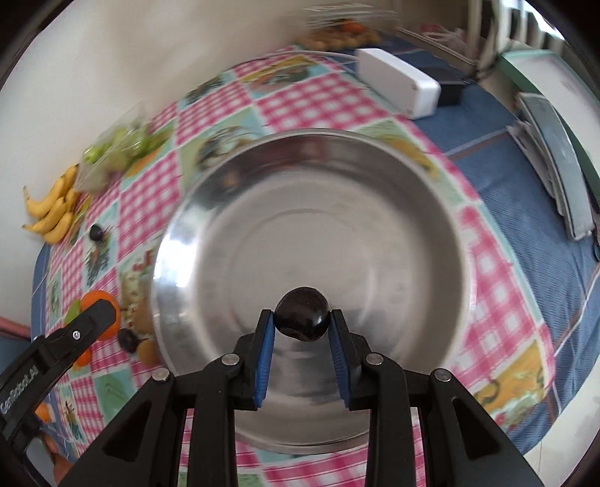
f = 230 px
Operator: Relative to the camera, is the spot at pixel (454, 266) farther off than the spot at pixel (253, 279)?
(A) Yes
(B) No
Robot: (B)
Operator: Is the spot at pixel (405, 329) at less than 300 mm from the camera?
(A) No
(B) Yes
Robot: (B)
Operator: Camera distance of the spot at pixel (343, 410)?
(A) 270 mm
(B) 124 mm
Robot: (B)
